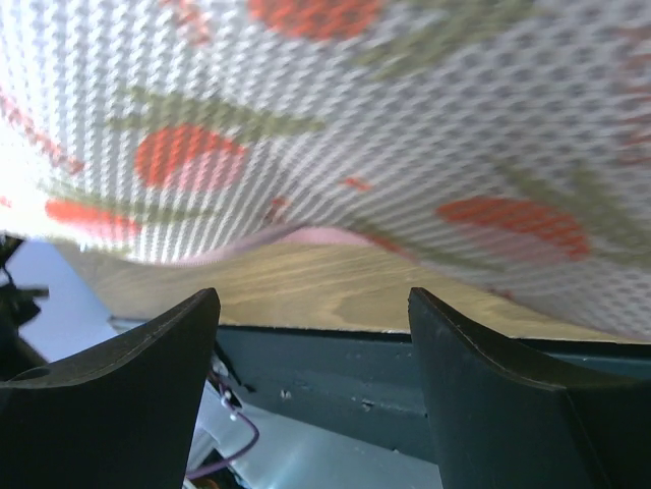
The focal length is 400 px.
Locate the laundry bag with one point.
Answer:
(407,122)

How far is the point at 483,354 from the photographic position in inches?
3.34

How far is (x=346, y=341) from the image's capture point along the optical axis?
0.896 feet

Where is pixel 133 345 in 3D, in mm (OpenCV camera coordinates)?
(-45, 23, 92)

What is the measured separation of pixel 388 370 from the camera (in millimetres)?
263

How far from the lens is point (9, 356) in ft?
0.912

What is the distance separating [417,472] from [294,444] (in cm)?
20.1

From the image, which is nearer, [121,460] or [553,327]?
[121,460]

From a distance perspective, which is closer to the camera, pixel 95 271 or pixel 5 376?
pixel 5 376

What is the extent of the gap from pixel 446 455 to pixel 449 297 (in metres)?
0.097

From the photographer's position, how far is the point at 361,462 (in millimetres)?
388

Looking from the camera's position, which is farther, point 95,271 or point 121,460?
point 95,271

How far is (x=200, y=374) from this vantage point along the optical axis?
0.425ft

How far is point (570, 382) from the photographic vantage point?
2.46 inches

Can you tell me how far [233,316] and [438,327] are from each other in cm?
28.2

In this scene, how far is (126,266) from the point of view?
0.464m

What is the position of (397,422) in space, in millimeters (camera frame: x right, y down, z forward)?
(51, 131, 296)

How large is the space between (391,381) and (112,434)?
215 mm
